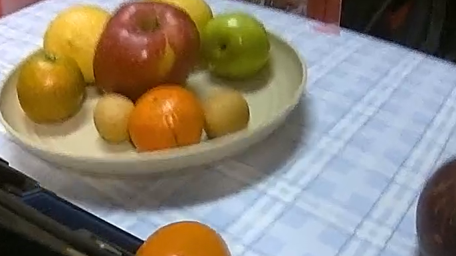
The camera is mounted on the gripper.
[request] Which object has less sideways clearance from the picture's left border, the red apple at pixel x=151, y=42 or the green apple at pixel x=236, y=45?
(1) the red apple
(2) the green apple
[reply] (1) the red apple
[request] A tight bounding box around the green apple at pixel x=236, y=45 must grow to also include the red apple at pixel x=151, y=42. Which side edge has to be pushed outward, the left or right one?
(1) right
(2) left
[reply] (2) left
